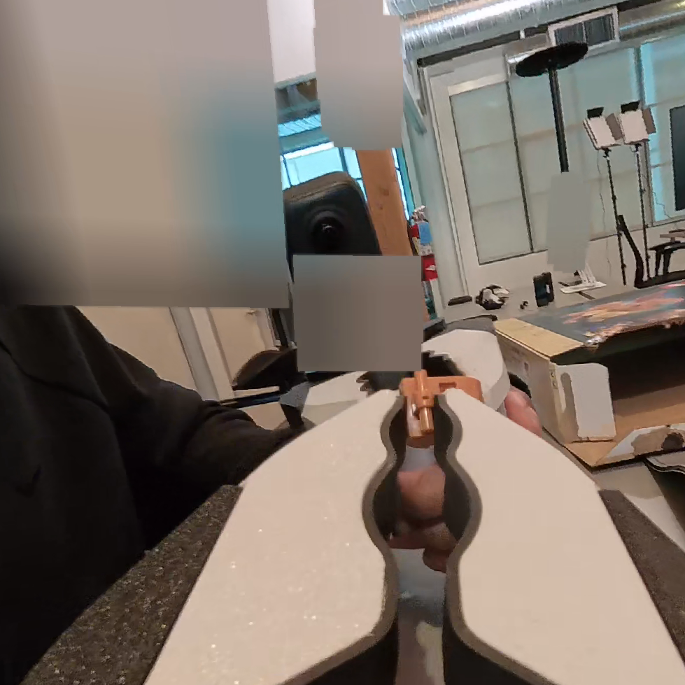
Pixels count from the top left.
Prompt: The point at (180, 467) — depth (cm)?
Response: 42 centimeters

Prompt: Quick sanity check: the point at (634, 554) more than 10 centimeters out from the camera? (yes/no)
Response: no

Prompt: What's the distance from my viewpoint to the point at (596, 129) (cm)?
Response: 462 centimeters

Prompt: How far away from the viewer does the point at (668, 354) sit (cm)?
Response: 62 centimeters

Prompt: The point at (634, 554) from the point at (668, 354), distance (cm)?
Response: 65 centimeters

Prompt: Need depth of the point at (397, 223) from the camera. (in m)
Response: 3.45 meters

